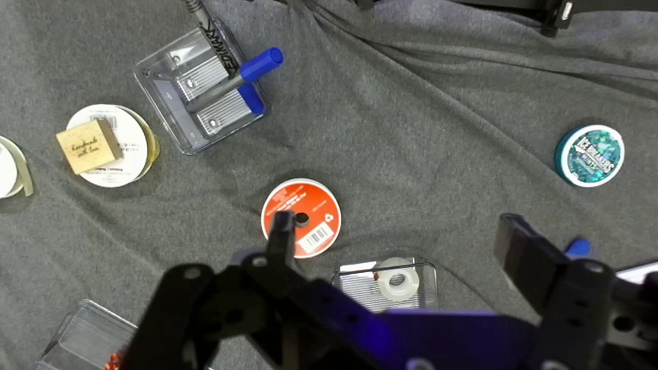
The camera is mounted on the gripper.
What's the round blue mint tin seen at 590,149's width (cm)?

8.4cm

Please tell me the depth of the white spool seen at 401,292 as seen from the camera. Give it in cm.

Looks like 50.9cm.

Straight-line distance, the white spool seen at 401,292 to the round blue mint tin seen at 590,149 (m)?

Best guess: 0.303m.

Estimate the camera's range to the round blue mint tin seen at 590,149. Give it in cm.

The round blue mint tin seen at 590,149 sits about 48.0cm away.

